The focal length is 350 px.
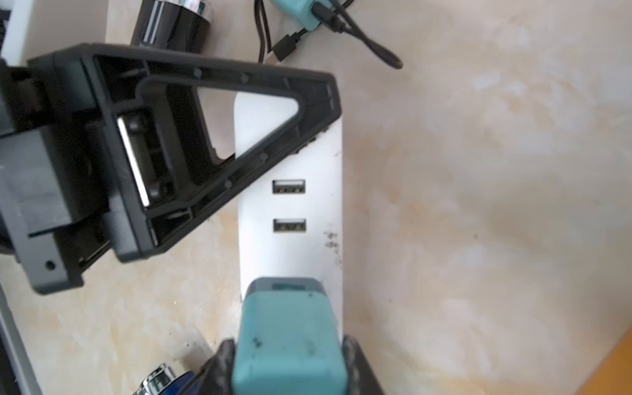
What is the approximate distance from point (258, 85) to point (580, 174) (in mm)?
146

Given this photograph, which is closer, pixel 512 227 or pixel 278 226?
pixel 278 226

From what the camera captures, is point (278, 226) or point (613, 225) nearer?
point (278, 226)

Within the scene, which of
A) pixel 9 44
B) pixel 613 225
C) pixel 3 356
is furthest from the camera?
pixel 3 356

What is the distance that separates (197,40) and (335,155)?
6.43 inches

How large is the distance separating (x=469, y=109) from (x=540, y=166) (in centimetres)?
4.0

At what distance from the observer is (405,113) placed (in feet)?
0.636

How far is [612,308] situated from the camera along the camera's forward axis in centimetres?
16.0

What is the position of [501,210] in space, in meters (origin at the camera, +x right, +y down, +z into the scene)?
(0.086, 0.005, 0.176)

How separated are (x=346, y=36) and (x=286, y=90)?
4.29 inches

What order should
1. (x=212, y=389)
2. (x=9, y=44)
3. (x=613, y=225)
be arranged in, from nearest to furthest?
(x=212, y=389) → (x=9, y=44) → (x=613, y=225)

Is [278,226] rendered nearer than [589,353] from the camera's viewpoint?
Yes

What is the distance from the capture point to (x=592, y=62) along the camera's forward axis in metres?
0.165

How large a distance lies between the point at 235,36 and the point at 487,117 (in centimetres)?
17.0

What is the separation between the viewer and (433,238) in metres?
0.186

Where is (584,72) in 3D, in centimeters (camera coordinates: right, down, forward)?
(12.0, -5.3, 16.6)

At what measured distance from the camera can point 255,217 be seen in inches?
5.42

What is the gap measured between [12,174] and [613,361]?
218 mm

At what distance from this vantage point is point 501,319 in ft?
0.572

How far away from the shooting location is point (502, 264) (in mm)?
175

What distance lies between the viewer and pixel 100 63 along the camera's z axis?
0.100 m

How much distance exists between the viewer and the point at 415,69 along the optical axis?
193 millimetres

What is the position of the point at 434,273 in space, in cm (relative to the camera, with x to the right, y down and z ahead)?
(5.8, 3.4, 18.5)
